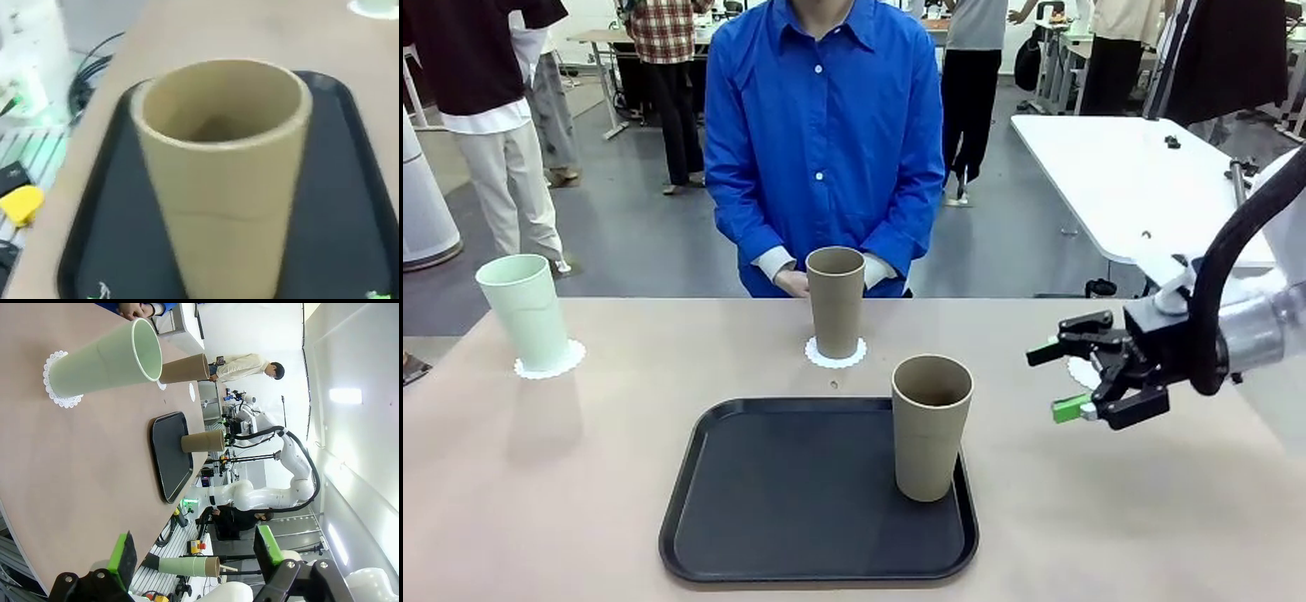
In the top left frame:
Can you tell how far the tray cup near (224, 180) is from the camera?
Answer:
21 centimetres.
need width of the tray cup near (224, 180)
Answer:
Probably around 8 centimetres.
